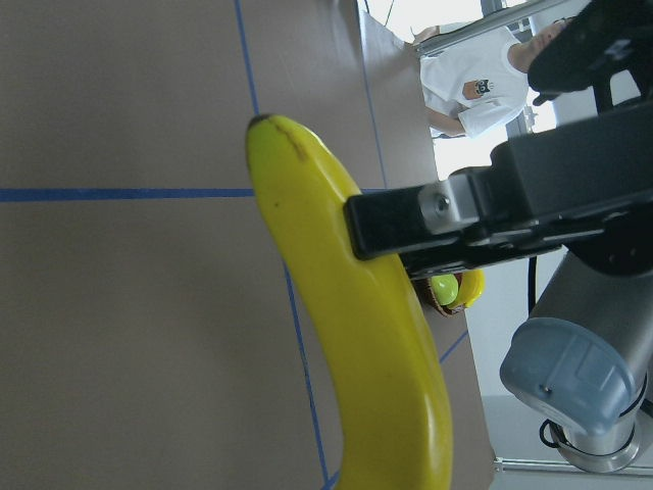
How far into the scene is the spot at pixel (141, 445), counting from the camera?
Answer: Its depth is about 40.8 cm.
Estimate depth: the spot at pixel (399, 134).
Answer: It's 109.6 cm away.
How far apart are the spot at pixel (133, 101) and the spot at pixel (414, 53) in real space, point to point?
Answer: Close to 101.9 cm.
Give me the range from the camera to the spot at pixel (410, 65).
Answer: The depth is 125.6 cm.
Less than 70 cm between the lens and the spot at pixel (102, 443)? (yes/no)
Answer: Yes.
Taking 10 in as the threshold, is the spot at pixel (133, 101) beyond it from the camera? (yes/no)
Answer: Yes.
